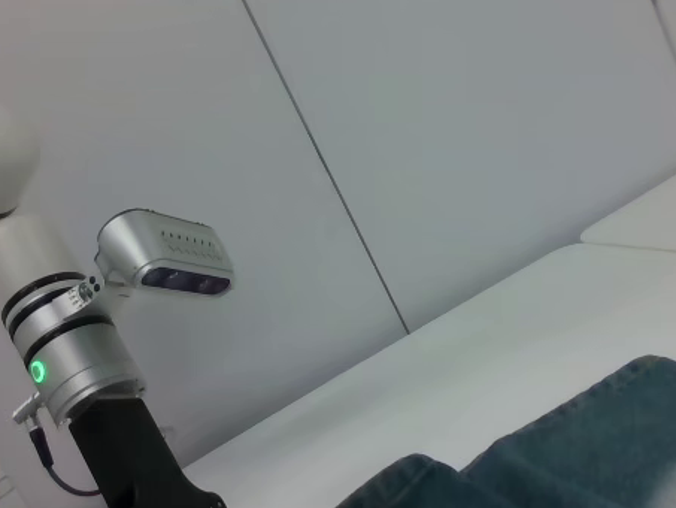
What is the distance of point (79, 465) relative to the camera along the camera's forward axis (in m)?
0.828

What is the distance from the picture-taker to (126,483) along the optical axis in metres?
0.515

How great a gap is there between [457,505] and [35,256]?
1.021ft

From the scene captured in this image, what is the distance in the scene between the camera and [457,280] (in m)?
0.917

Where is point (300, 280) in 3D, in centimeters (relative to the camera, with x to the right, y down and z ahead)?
(-3.6, 2.5, 87.3)

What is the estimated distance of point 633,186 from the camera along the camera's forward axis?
95.4 centimetres

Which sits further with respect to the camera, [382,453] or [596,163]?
[596,163]

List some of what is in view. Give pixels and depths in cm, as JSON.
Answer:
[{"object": "white wall", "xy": [446, 79], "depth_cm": 88.3}]

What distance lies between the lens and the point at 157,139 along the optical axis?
2.681 ft

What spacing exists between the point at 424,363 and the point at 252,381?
0.177 meters

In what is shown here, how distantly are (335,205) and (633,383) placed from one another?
1.210ft

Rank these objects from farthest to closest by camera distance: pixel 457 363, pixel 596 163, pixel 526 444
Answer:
pixel 596 163, pixel 457 363, pixel 526 444

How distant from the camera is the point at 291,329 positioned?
0.877 meters

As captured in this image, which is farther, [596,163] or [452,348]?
[596,163]

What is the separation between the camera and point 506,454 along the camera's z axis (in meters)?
0.549

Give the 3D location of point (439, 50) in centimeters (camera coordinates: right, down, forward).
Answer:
(9.9, -19.8, 87.7)

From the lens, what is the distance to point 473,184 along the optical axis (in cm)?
90.6

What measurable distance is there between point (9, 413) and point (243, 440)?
0.207 meters
